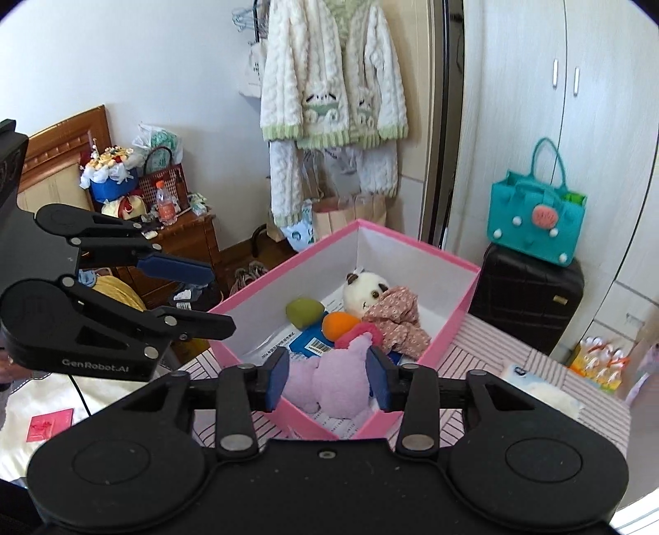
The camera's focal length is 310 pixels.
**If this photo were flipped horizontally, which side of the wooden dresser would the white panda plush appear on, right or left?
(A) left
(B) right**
A

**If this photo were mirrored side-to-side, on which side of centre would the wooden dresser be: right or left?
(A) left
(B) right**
B

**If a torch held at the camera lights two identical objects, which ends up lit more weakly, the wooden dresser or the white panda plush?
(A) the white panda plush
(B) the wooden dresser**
B

